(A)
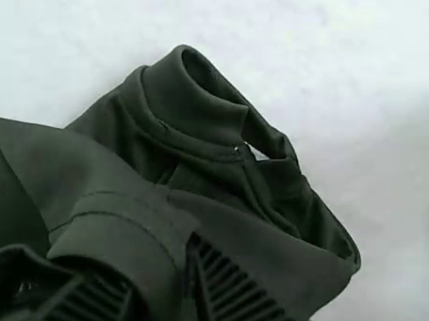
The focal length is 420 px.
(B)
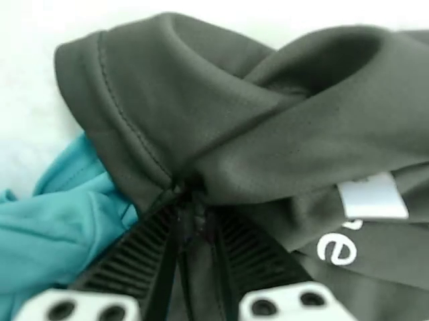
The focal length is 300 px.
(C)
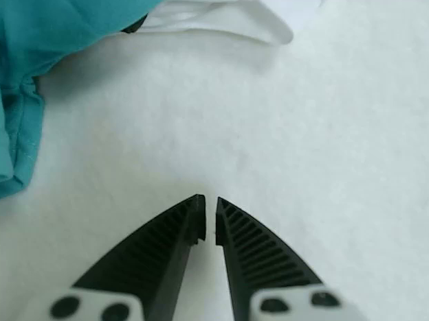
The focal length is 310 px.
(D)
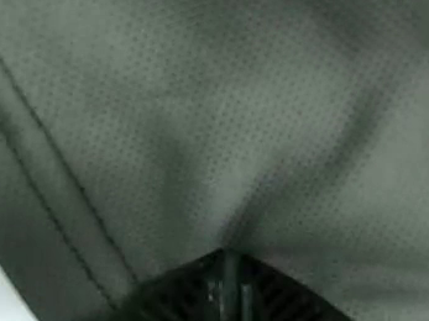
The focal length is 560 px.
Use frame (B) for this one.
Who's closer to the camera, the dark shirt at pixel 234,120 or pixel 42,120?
The dark shirt at pixel 234,120.
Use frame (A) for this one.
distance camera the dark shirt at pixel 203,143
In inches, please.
7.0 inches.
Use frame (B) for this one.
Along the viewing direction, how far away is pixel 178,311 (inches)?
5.3 inches.
